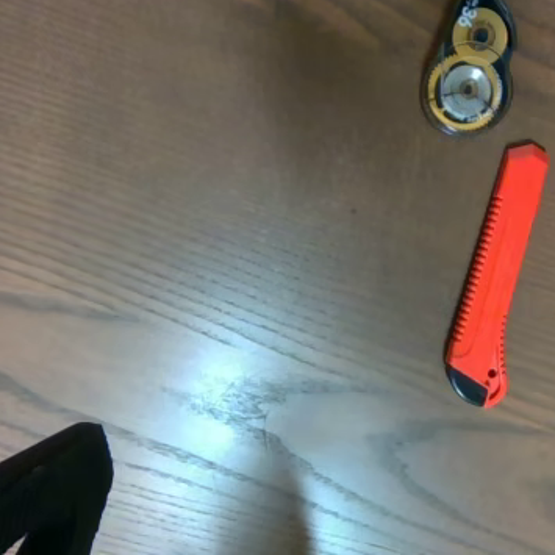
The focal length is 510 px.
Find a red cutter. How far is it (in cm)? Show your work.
Pixel: (474, 354)
Edge pixels: (471, 402), (518, 145)
Size in the image = √((518 − 471)² + (402 − 145)²) = 261 px
True size ≈ 14.5 cm
Depth = focal length × true size ÷ size in the image = 510 × 14.5 ÷ 261 = 28.3 cm
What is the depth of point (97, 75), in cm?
26.4
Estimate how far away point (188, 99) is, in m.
0.268
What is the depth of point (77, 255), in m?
0.277
